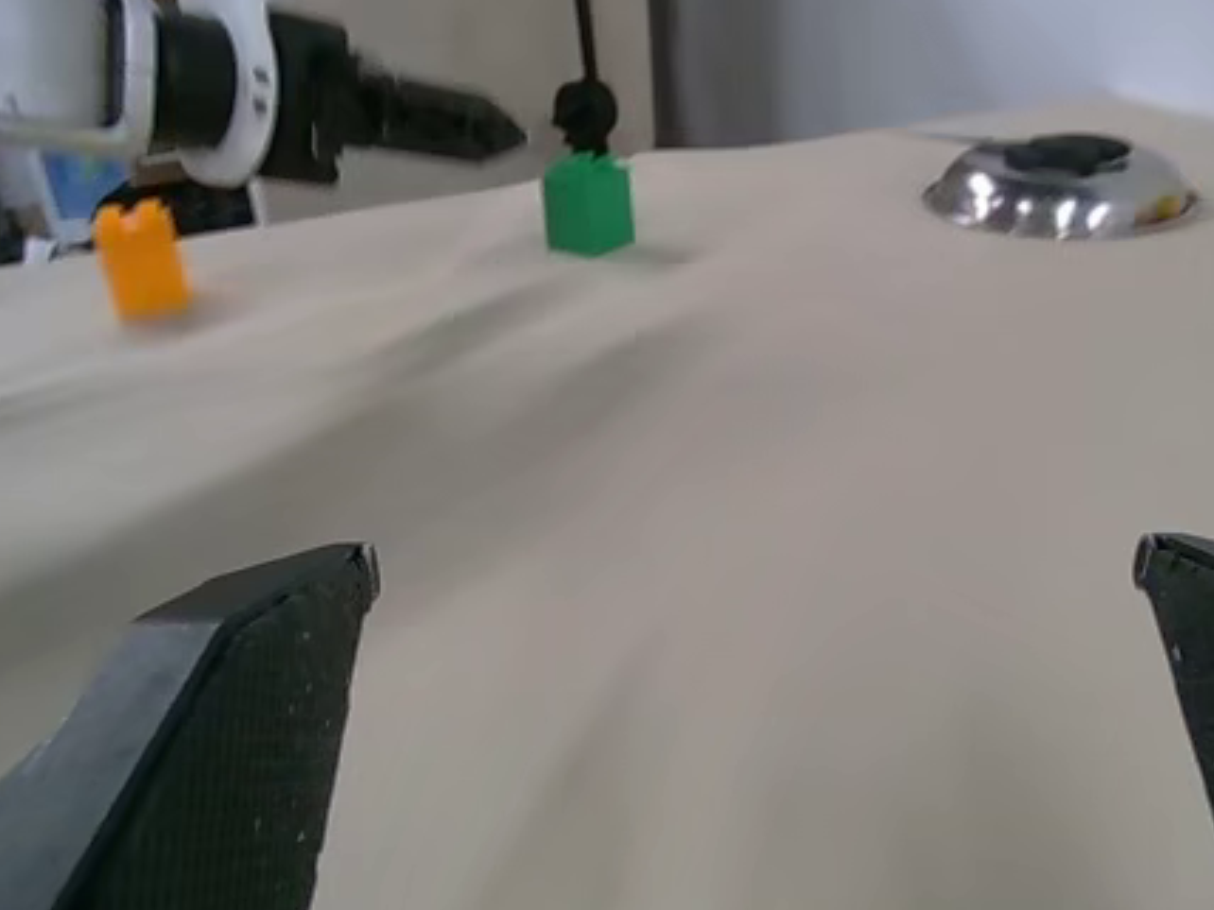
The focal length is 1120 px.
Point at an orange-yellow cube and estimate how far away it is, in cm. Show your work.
Location: (143, 259)
Endpoints: (124, 201), (157, 321)
Size in pixels = sqrt((157 - 124)**2 + (321 - 201)**2) = 124 px
Actual size ~ 5.4 cm
Distance = focal length * actual size / size in pixels = 1120 * 5.4 / 124 = 48.8 cm
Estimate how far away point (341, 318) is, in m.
0.487
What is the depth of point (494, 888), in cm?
21.0
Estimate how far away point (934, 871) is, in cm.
20.6
